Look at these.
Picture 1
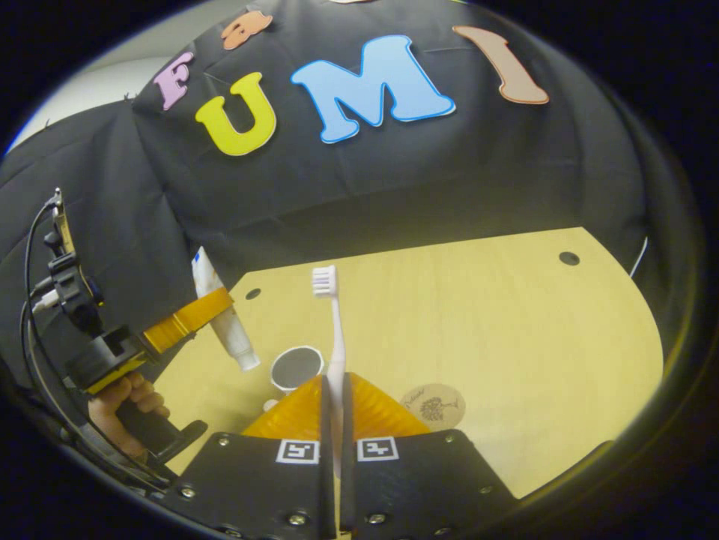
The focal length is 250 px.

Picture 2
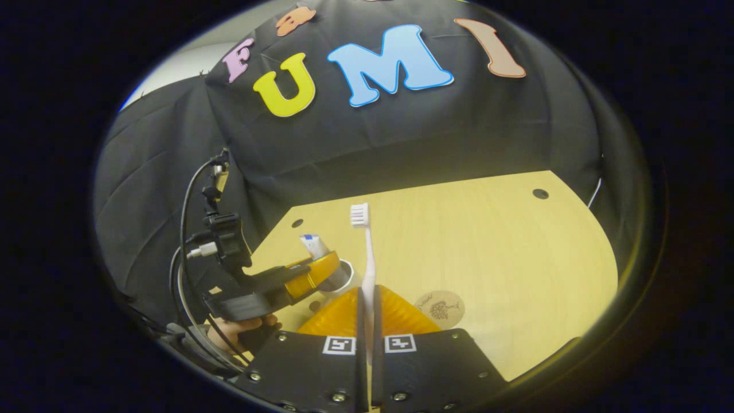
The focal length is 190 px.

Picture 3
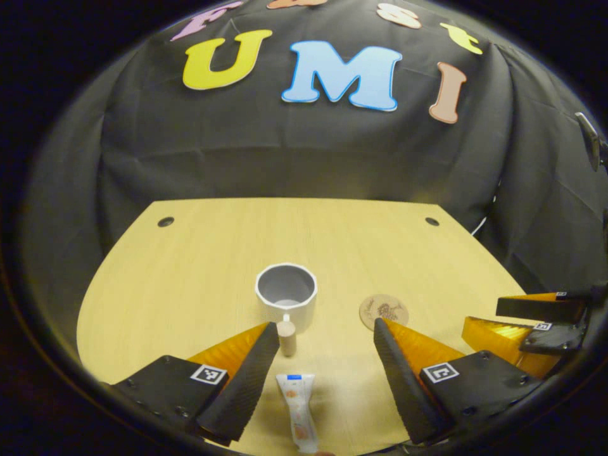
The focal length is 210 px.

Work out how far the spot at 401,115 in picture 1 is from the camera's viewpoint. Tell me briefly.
About 447 millimetres.

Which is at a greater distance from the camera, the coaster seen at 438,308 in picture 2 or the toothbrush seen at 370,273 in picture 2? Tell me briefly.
Farther: the coaster

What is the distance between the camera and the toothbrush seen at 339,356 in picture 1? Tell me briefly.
Roughly 148 millimetres.

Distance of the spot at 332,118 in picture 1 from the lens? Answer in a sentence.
I'd say 496 millimetres.

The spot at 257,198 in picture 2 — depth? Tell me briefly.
Somewhere near 946 millimetres.

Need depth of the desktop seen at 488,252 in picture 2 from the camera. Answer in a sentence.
I'd say 300 millimetres.

